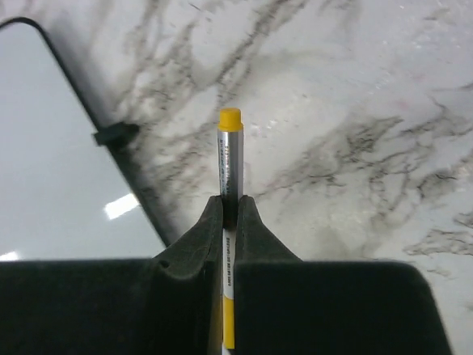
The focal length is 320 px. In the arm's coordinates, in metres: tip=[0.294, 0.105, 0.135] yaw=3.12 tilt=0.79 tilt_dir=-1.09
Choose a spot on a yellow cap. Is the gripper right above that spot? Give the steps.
Yellow cap: at (230, 122)
Spot straight below the gripper: (304, 160)
Error right in the image ≈ 0.005 m, ignoring height (the point only appears left of the landing spot because of the viewpoint)
Error up in the image ≈ 0.039 m
Image right, in the arm's axes = (cos(yaw), sin(yaw)) = (cos(3.12), sin(3.12)) = (-1.000, 0.022)
Image up, in the arm's axes = (-sin(yaw), cos(yaw)) = (-0.022, -1.000)
Move = error right × image right + error up × image up = 0.005 × (-1.000, 0.022) + 0.039 × (-0.022, -1.000) = (-0.006, -0.039) m
Target = tip + move = (0.294, 0.105) + (-0.006, -0.039) = (0.288, 0.066) m
Distance to move = √((-0.006)² + (-0.039)²) = 0.039 m
Lined up (within 0.02 m)? 0.039 ≥ 0.02, so no
